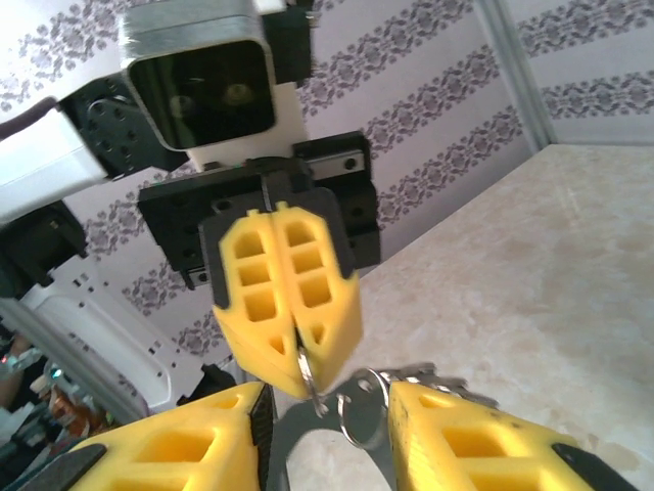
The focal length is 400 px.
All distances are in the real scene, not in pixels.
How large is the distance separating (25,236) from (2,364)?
101.6cm

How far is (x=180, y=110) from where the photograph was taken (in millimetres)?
131

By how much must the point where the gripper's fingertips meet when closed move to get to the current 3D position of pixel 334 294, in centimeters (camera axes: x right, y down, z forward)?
(0.2, -2.0, 4.3)

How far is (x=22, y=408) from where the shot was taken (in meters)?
1.157

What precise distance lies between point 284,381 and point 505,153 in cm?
86.4

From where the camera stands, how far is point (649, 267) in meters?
0.438

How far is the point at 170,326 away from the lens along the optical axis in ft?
2.569

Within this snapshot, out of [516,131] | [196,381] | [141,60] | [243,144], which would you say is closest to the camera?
[141,60]

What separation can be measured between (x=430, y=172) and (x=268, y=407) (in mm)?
796

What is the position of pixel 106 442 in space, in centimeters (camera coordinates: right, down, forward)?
(-3.7, 3.2, 6.6)

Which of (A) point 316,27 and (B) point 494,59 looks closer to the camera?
(A) point 316,27

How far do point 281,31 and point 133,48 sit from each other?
4.3cm

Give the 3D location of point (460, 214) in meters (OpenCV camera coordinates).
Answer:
(0.260, -0.069, 0.786)

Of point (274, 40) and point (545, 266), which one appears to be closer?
point (274, 40)

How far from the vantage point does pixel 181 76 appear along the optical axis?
11.9cm

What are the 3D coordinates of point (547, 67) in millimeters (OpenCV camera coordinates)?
(414, -344, 748)

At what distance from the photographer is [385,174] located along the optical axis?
2.651ft

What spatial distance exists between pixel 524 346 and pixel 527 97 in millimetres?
588

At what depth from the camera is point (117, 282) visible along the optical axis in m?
0.738

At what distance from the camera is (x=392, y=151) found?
79.9 centimetres

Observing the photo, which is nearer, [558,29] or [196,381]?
[196,381]

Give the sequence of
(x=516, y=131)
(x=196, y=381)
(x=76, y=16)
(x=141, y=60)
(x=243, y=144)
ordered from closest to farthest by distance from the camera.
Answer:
(x=141, y=60), (x=243, y=144), (x=196, y=381), (x=76, y=16), (x=516, y=131)

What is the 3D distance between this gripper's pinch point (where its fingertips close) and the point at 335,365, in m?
0.042

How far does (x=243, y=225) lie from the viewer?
149 mm

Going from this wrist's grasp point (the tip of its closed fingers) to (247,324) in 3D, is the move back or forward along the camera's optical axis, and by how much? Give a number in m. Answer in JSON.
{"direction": "forward", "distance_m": 0.038}

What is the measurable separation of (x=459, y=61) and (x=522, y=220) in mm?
351

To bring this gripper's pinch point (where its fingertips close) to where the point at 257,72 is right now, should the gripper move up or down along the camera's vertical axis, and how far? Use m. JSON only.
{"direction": "up", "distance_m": 0.091}
